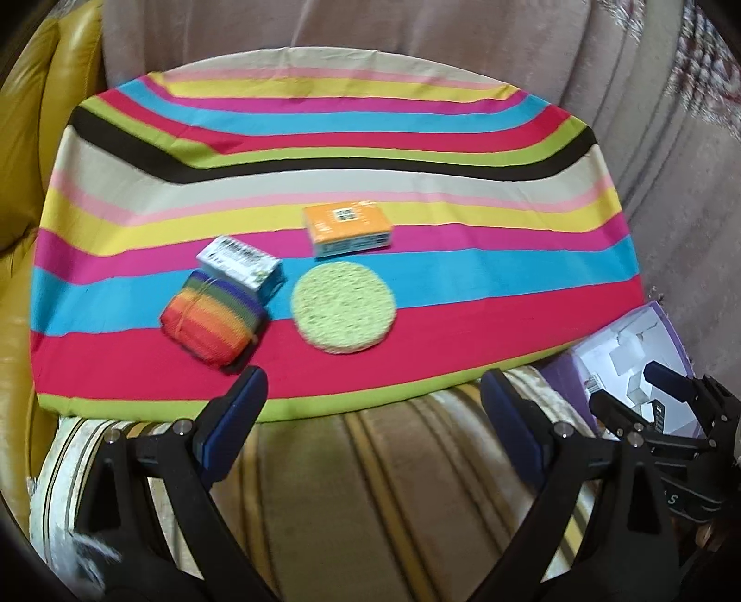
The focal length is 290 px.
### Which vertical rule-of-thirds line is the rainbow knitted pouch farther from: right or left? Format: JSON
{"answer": "right"}

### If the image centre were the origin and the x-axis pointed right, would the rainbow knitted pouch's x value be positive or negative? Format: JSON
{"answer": "negative"}

